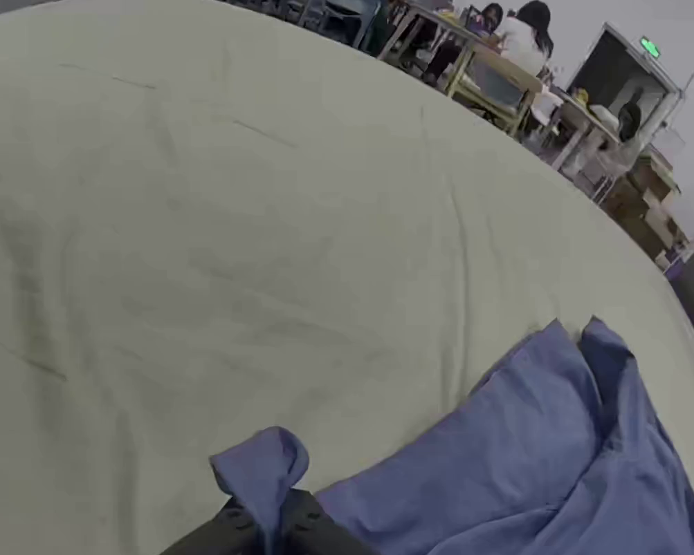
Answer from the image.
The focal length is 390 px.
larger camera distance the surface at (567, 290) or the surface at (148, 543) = The surface at (567, 290)
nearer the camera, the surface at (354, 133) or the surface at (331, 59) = The surface at (354, 133)
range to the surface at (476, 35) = 258.7 centimeters
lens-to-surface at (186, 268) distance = 23.1 centimeters
